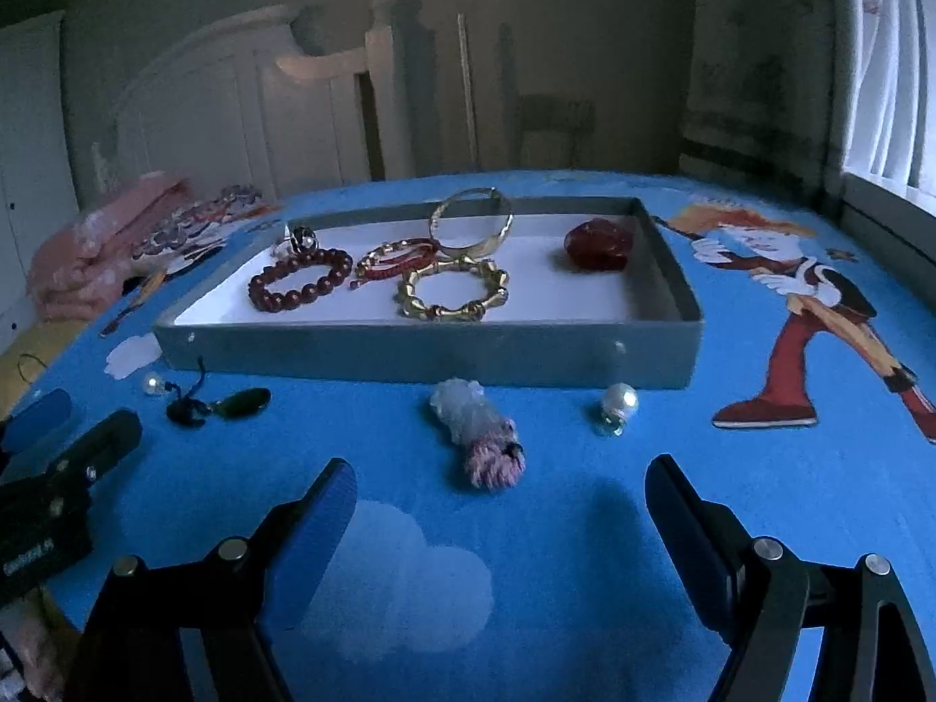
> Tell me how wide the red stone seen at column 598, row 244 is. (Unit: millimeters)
42 mm.
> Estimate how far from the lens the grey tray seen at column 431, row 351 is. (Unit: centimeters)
16.8 cm.
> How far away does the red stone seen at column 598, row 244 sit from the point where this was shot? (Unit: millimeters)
240 mm.
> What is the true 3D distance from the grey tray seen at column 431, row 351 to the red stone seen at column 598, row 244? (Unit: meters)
0.129 m.
